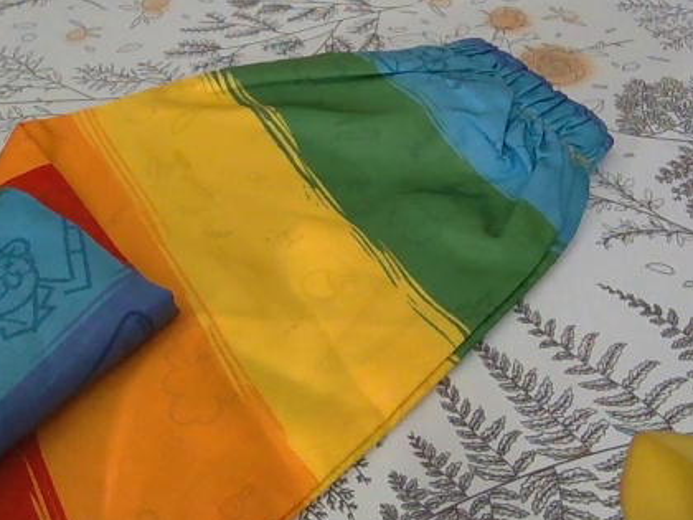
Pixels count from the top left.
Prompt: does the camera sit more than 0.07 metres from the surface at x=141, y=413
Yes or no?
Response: yes

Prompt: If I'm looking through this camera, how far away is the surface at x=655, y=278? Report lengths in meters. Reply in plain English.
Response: Its depth is about 0.214 metres.

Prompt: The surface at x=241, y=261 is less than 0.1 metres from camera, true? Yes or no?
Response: no

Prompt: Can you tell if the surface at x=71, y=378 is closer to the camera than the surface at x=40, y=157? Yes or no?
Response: yes

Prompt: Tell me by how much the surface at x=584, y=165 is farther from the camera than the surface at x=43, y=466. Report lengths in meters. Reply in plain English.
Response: 0.067 metres.

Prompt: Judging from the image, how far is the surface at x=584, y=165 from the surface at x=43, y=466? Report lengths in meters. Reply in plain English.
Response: Estimated: 0.196 metres.

